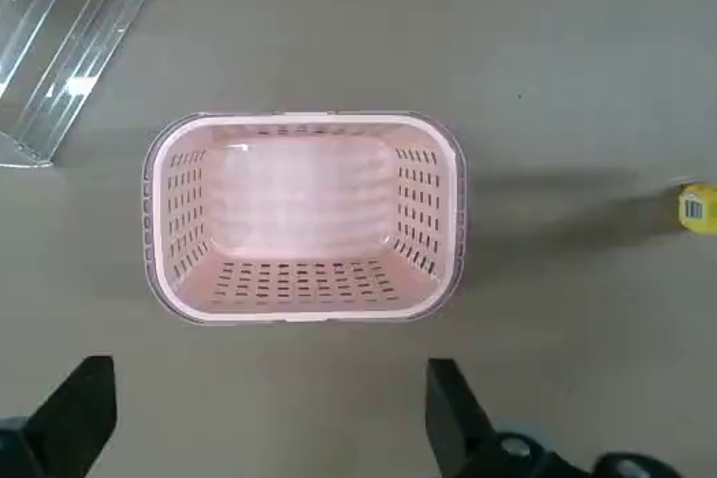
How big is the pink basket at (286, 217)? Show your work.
Actual size ≈ 29.8 cm
Edges: (144, 218), (464, 218)
Size in the image = 464 − 144 = 320 px
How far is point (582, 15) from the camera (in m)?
0.654
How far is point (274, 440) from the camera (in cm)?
70.4
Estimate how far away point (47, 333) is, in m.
0.677
